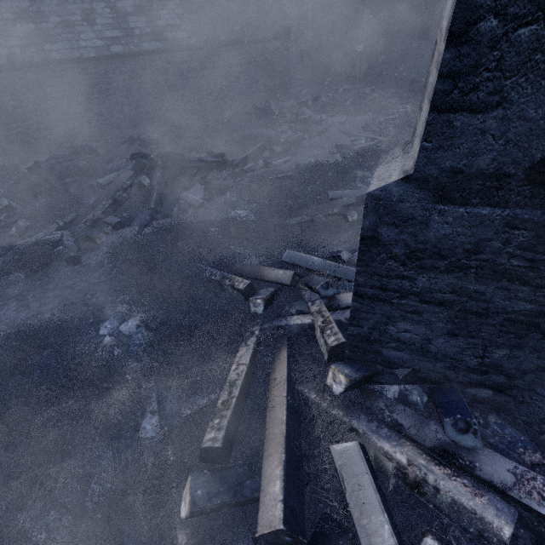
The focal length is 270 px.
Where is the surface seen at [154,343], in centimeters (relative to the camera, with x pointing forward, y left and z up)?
(342, 148, -89)

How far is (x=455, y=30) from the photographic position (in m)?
1.04

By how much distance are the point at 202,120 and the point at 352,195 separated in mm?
10182

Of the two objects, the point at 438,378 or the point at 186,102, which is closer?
the point at 438,378

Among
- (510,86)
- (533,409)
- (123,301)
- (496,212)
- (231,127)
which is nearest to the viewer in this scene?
(510,86)

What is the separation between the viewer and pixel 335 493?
6.84 ft

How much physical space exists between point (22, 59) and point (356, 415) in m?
14.1

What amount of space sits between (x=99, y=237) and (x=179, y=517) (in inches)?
203

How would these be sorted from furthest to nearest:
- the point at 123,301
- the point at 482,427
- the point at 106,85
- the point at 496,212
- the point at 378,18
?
the point at 378,18, the point at 106,85, the point at 123,301, the point at 482,427, the point at 496,212

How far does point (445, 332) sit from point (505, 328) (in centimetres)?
34

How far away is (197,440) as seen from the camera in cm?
250

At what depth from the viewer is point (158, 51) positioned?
423 inches

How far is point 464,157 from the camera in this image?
128 centimetres

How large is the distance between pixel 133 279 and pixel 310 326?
283 cm

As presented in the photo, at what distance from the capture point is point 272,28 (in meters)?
12.3

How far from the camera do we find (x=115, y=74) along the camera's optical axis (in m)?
10.6

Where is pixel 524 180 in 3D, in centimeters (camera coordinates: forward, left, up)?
(126, -117, 42)

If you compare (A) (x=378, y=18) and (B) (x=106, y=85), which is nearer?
(B) (x=106, y=85)

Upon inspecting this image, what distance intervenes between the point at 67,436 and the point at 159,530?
3.98ft

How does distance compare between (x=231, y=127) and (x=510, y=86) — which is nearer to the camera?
(x=510, y=86)

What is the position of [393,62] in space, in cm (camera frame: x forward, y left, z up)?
(1334, -594, 1027)

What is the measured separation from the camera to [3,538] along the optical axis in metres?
2.09

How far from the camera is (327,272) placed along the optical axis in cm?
386
